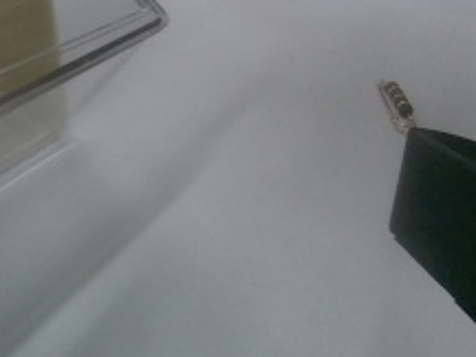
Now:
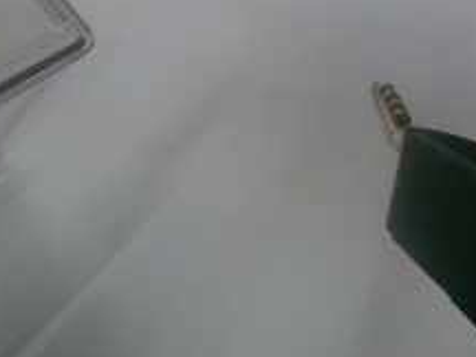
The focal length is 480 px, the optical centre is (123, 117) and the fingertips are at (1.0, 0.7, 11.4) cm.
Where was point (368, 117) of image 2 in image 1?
[376, 108]
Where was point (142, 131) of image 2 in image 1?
[185, 114]
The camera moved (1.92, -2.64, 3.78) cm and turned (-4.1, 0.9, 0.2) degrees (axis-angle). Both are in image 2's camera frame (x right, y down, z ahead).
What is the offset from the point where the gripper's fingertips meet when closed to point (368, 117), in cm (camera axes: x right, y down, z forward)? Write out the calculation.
Same point in image 1: (376, 108)
Lens distortion: small
Corrected for the turn = (376, 108) rotated by (4.1, -0.9, -0.2) degrees = (367, 73)
Disparity in y = 73 - 117 = -44 px
Pixels from centre = 73 - 117 = -44 px
Depth = (focal length * move down - pixels from centre * move ahead) / disparity = (480 * (-2.64) - (-44) * 3.78) / (-44) = (-1267.2 - (-166.32)) / (-44) = -1100.88 / (-44) = 25.0 cm
Right of the camera = (x - centre x) * depth / focal length = (368 - 123) * 25.0 / 480 = 12.8 cm
Down from the camera = (y - centre y) * depth / focal length = (117 - 117) * 25.0 / 480 = 0.0 cm
From the fingertips = (right, down, depth) - fingertips = (12.8, 0.0, 25.0) - (1.0, 0.7, 11.4) = (11.8, -0.7, 13.6) cm
Would closing now pinch that exact spot? no
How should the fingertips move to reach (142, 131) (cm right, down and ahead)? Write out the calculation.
Same point in image 1: (185, 114)
Lens distortion: small
Corrected for the turn = (185, 114) rotated by (4.1, -0.9, -0.2) degrees = (177, 79)
Disparity in y = 79 - 131 = -52 px
Pixels from centre = 79 - 117 = -38 px
Depth = (focal length * move down - pixels from centre * move ahead) / disparity = (480 * (-2.64) - (-38) * 3.78) / (-52) = (-1267.2 - (-143.64)) / (-52) = -1123.56 / (-52) = 21.6 cm
Right of the camera = (x - centre x) * depth / focal length = (142 - 123) * 21.6 / 480 = 0.9 cm
Down from the camera = (y - centre y) * depth / focal length = (131 - 117) * 21.6 / 480 = 0.6 cm
From the fingertips = (right, down, depth) - fingertips = (0.9, 0.6, 21.6) - (1.0, 0.7, 11.4) = (-0.1, -0.1, 10.2) cm
Would closing now pinch that exact spot? no
